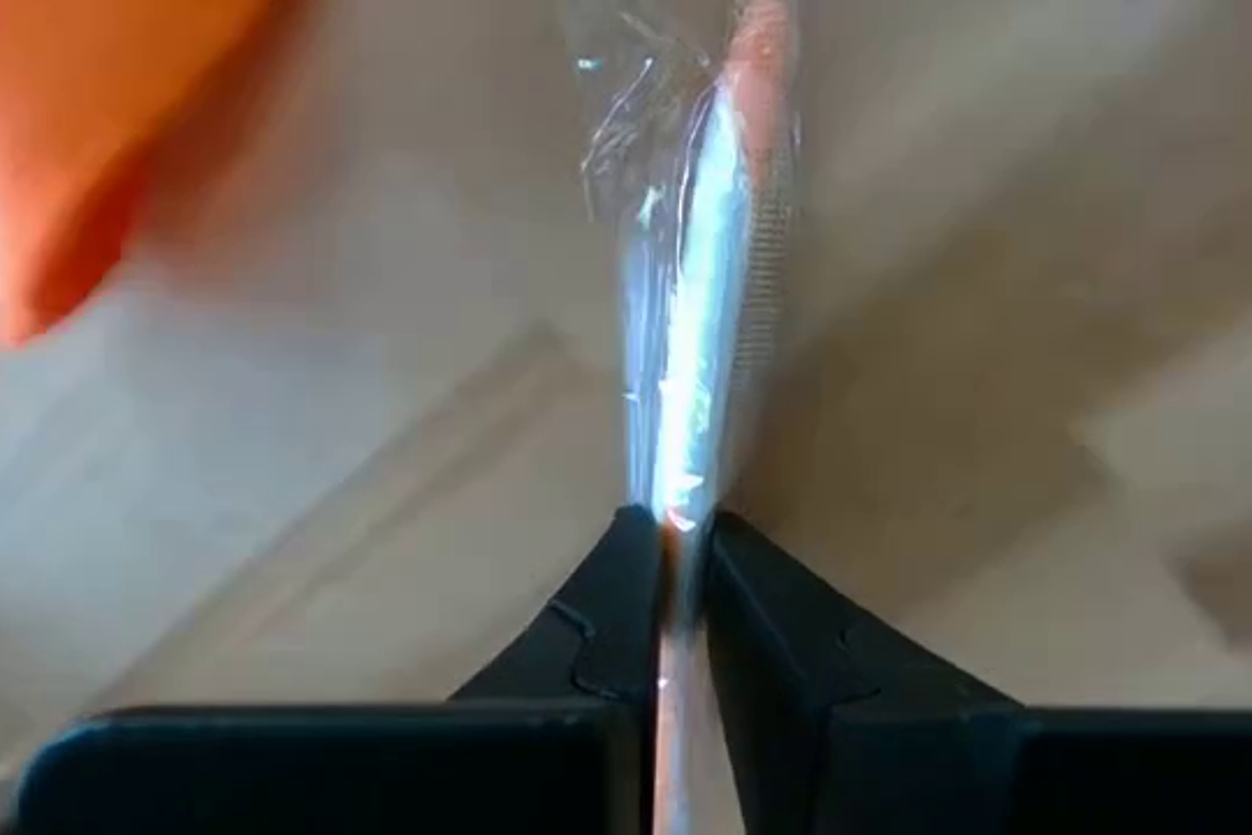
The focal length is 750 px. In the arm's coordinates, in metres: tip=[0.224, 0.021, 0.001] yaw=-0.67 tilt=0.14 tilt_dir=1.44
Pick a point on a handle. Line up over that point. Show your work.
Handle: pixel (678, 516)
Where the gripper would land: (676, 554)
Gap right in the image ≈ 0.000 m
Gap up in the image ≈ 0.009 m
Image right, in the arm's axes = (cos(yaw), sin(yaw)) = (cos(-0.67), sin(-0.67)) = (0.784, -0.621)
Image up, in the arm's axes = (-sin(yaw), cos(yaw)) = (0.621, 0.784)
Move = gap right × image right + gap up × image up = 0.000 × (0.784, -0.621) + 0.009 × (0.621, 0.784) = (0.006, 0.007) m
Target = tip + move = (0.224, 0.021) + (0.006, 0.007) = (0.230, 0.028) m
Length of the move = √(0.006² + 0.007²) = 0.009 m
Already lined up (within 0.02 m)? 0.009 < 0.02, so yes
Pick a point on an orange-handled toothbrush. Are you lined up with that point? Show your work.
Orange-handled toothbrush: pixel (731, 209)
Where the gripper would land: (676, 554)
Gap right in the image ≈ 0.006 m
Gap up in the image ≈ 0.048 m
Image right, in the arm's axes = (cos(yaw), sin(yaw)) = (cos(-0.67), sin(-0.67)) = (0.784, -0.621)
Image up, in the arm's axes = (-sin(yaw), cos(yaw)) = (0.621, 0.784)
Move = gap right × image right + gap up × image up = 0.006 × (0.784, -0.621) + 0.048 × (0.621, 0.784) = (0.035, 0.034) m
Target = tip + move = (0.224, 0.021) + (0.035, 0.034) = (0.259, 0.055) m
Length of the move = √(0.035² + 0.034²) = 0.049 m
Lined up (within 0.02 m)? 0.049 ≥ 0.02, so no
